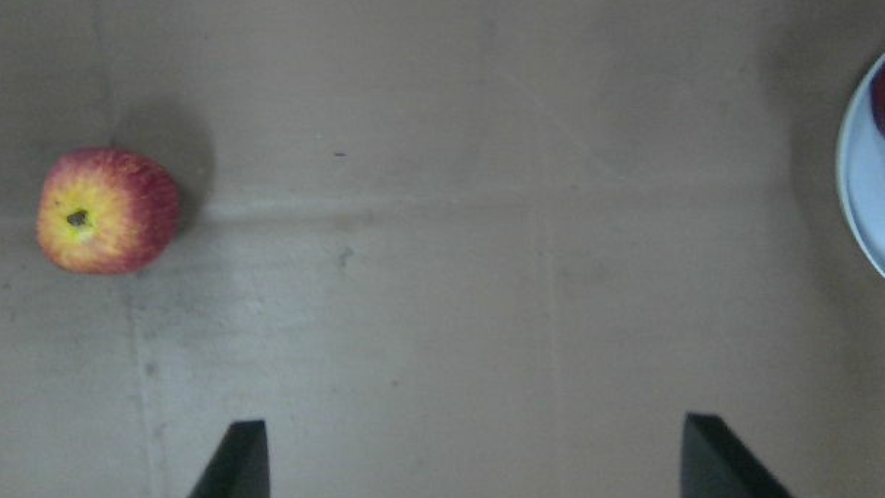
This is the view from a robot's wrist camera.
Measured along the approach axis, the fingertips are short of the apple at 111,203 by 19 centimeters.
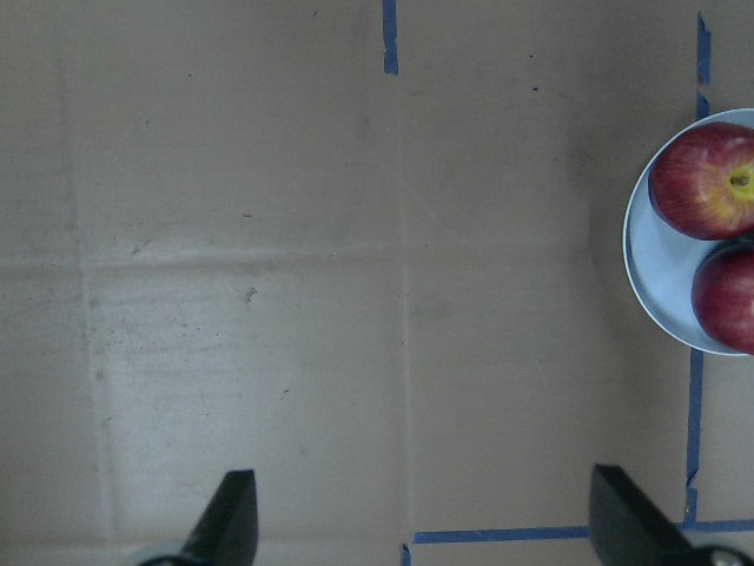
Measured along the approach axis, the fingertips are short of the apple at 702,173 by 20 centimeters.
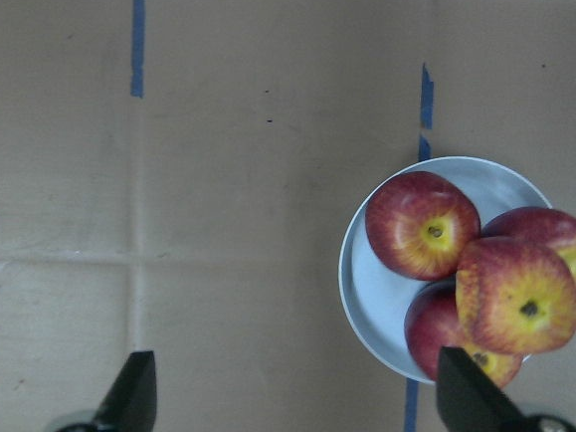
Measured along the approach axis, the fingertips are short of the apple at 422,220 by 15 centimeters.
